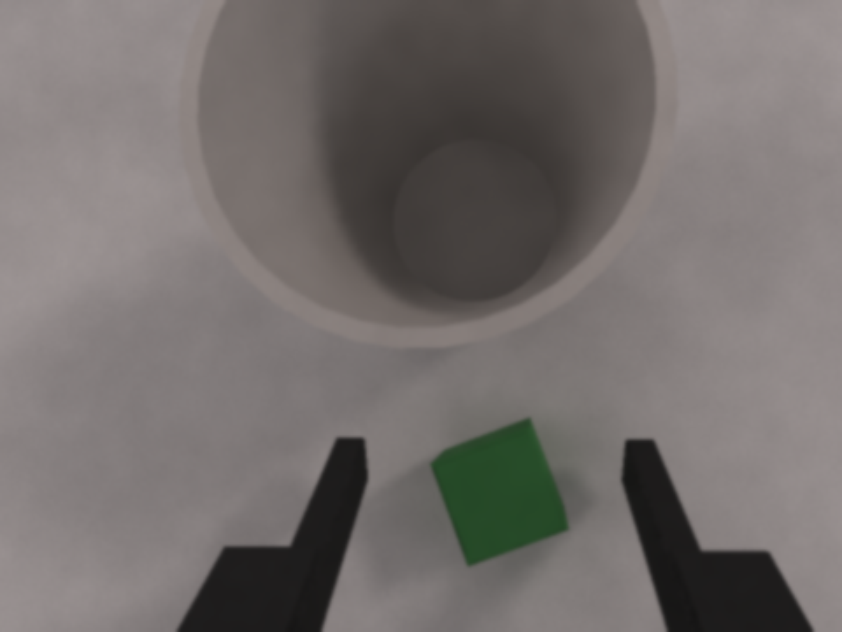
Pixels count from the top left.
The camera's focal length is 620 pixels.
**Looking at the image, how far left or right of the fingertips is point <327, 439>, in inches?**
1.9in left.

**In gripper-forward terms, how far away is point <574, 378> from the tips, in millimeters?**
22mm.

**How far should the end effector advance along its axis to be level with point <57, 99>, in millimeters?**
68mm.

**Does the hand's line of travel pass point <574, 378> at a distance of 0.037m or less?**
Yes.

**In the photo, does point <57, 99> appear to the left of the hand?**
Yes.

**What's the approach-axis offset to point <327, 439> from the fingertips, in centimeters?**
1.8cm.

